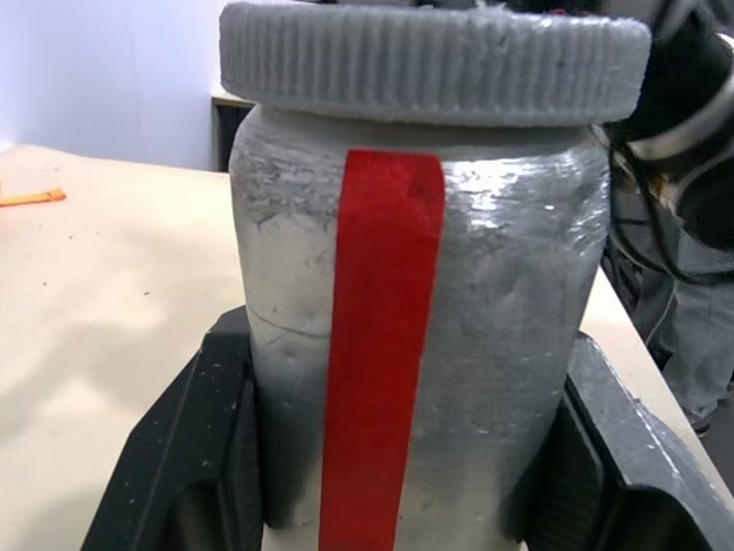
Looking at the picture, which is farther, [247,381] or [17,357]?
[17,357]

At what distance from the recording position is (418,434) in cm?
6.2

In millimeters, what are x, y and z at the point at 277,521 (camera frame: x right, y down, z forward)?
(-12, 34, 74)

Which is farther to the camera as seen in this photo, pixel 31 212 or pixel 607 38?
pixel 31 212

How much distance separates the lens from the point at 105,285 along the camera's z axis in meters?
0.458

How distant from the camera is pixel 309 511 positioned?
2.69 inches

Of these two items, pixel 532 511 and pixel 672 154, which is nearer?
pixel 532 511

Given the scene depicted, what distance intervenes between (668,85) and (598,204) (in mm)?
206

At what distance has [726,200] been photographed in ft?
0.814

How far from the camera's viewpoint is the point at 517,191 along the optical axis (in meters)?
0.058

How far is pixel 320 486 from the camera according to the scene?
6.6 centimetres

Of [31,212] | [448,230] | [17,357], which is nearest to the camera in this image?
[448,230]

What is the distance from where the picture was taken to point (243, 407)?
0.217 feet

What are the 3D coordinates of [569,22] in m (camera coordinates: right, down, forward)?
(0.021, -0.026, 0.056)

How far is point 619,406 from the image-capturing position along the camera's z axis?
67mm

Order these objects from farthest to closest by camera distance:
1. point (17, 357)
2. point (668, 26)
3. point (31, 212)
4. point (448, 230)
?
1. point (31, 212)
2. point (17, 357)
3. point (668, 26)
4. point (448, 230)

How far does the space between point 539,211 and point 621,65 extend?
18 millimetres

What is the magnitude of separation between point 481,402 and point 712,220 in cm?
24.7

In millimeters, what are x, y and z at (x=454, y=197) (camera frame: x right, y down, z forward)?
(9, -8, 56)

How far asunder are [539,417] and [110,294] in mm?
445

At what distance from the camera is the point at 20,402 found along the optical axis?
1.048 ft
